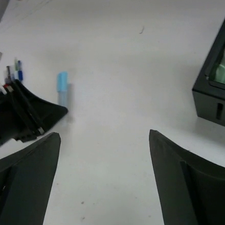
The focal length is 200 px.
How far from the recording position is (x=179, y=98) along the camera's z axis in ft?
1.160

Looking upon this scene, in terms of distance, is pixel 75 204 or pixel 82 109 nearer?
pixel 75 204

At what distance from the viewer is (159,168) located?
0.124m

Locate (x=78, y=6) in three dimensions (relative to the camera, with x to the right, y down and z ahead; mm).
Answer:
(-90, -282, 529)

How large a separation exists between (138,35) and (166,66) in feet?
0.333

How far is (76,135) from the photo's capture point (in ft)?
1.394

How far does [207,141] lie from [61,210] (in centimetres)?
29.8

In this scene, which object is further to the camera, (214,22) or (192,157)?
(214,22)

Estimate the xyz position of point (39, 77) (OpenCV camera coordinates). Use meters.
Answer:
(-0.190, -0.091, 0.520)

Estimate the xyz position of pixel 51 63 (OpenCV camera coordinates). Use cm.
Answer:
(-15.8, -12.7, 51.5)

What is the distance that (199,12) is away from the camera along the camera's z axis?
1.245ft

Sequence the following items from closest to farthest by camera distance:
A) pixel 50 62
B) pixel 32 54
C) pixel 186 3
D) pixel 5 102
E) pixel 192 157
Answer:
pixel 192 157, pixel 5 102, pixel 186 3, pixel 50 62, pixel 32 54

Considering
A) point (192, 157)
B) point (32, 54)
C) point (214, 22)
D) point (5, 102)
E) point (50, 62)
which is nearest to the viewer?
point (192, 157)

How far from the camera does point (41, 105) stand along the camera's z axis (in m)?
0.336

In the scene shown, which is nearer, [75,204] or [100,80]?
[75,204]

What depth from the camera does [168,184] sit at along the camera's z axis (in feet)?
0.348

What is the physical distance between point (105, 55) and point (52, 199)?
12.72 inches

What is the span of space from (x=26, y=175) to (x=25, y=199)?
0.037 feet

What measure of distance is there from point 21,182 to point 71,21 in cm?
51.8

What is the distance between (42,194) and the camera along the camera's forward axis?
0.370 feet

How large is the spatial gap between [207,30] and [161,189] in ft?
1.125

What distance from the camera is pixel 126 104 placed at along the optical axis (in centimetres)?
39.3

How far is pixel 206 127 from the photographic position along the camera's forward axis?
1.062 ft
